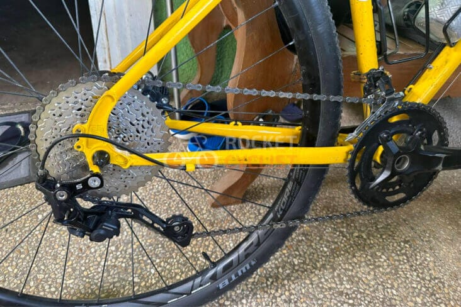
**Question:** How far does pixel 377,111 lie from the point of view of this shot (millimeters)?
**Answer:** 708mm

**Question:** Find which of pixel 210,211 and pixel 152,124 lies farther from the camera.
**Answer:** pixel 210,211

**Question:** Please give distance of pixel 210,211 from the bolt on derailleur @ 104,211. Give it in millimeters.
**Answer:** 335mm

